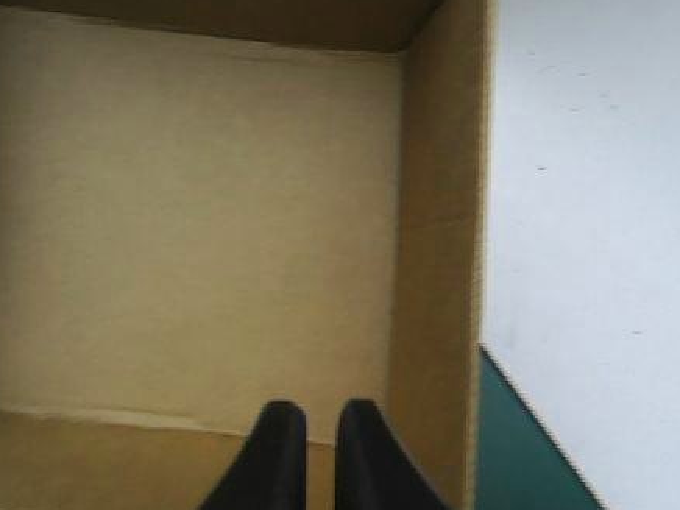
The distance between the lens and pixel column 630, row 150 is 37.2 cm.
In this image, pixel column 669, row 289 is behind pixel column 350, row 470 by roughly 26.8 cm.
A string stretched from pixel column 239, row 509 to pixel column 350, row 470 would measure 1.7 cm.
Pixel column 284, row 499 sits 8.9 cm from the camera.
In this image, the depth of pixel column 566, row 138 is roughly 37.0 cm.
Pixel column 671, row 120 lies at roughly 37.5 cm from the camera.
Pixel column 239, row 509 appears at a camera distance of 8.6 cm.
